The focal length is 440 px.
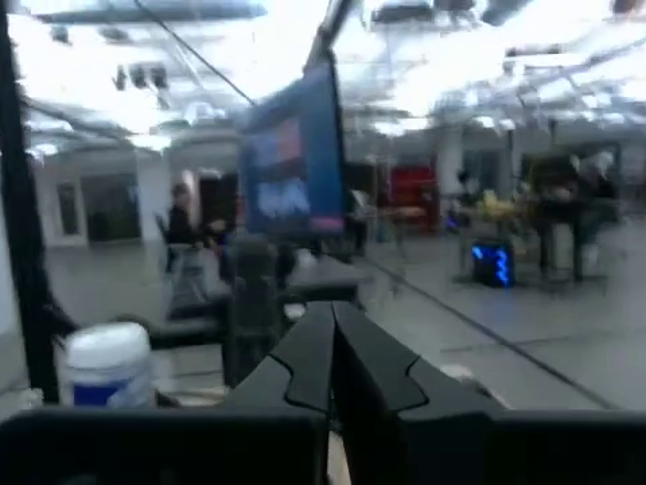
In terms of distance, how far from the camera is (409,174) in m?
5.344

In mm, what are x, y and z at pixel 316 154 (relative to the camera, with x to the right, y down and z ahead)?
(-17, -215, 1070)

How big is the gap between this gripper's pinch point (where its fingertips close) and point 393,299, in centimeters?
460.7

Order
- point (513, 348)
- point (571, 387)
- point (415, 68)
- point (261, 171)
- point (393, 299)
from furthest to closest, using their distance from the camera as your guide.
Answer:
point (415, 68) → point (393, 299) → point (513, 348) → point (571, 387) → point (261, 171)

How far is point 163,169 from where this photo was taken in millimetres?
4774

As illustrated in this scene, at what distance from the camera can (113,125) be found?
4.603m

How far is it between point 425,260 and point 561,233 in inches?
62.17

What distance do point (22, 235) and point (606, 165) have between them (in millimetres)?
6133

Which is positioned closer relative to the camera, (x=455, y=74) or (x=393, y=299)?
(x=393, y=299)

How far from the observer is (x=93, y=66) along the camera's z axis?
4.336 m

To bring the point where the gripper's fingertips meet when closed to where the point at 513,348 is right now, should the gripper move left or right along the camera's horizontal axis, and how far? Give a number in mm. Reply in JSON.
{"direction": "right", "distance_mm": 1362}

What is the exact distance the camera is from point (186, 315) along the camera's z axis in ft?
3.915

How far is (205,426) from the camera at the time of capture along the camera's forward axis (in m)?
0.034

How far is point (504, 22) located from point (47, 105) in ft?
15.880

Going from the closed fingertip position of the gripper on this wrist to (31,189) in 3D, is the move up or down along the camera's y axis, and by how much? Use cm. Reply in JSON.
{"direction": "up", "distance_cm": 10.0}

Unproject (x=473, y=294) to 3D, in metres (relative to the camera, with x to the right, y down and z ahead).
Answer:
(1.532, 0.534, 4.621)

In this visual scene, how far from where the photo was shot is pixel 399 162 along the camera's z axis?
17.390ft

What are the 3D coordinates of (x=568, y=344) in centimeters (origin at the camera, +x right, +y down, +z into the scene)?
(176.9, 73.6, 328.5)

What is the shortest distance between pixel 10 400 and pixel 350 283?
8.742ft

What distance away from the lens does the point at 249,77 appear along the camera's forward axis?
15.102ft

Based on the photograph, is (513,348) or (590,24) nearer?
(513,348)

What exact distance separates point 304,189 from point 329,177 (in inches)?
5.32

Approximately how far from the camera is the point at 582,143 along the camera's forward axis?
5.325m

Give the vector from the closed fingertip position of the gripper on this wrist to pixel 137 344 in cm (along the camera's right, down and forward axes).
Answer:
(-26.1, 12.3, 48.1)

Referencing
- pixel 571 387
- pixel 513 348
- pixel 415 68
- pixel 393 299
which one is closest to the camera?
pixel 571 387

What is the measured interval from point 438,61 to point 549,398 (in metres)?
3.860

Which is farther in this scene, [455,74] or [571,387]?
[455,74]
